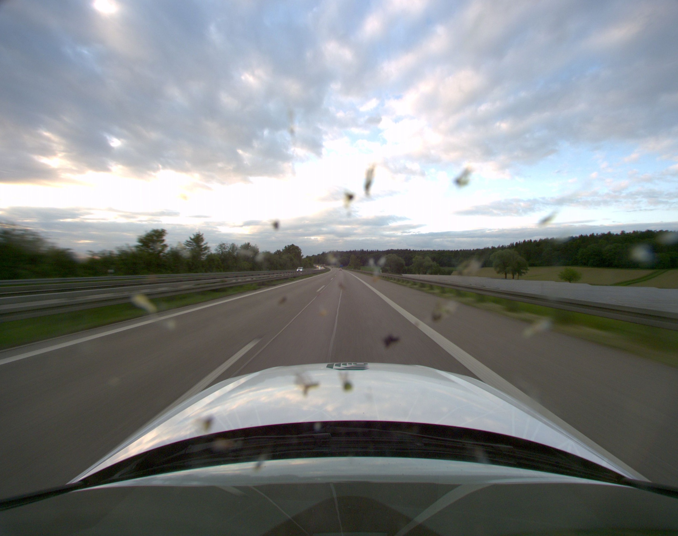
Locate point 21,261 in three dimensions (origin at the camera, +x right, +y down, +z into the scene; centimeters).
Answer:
(-2694, -39, 2118)

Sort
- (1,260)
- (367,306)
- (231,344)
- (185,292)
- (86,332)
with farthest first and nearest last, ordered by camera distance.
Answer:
(1,260), (185,292), (367,306), (86,332), (231,344)

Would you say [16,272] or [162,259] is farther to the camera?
[162,259]

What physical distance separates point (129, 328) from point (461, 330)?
27.1 ft

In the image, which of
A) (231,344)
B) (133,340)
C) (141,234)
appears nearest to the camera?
(231,344)

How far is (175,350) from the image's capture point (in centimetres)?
474

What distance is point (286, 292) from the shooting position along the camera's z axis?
51.9 feet

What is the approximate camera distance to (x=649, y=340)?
14.8ft

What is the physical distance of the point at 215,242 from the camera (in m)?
56.9

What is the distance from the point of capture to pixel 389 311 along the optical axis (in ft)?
28.4

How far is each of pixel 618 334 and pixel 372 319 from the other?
526 cm

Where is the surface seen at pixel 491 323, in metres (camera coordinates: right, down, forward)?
(3.89, 1.47, 6.69)

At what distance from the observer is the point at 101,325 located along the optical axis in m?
6.97

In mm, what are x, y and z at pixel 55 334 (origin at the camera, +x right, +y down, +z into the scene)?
(-6754, 1574, 5932)

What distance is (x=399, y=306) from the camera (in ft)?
32.1

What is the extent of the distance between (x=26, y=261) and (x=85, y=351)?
28.1 metres

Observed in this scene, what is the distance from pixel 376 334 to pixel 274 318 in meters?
3.48

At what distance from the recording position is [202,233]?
4972 cm

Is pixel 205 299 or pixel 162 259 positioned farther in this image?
pixel 162 259

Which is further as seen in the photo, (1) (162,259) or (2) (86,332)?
(1) (162,259)

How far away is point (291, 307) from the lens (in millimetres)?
9824

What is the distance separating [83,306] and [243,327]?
5.09 m

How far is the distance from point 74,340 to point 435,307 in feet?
32.5
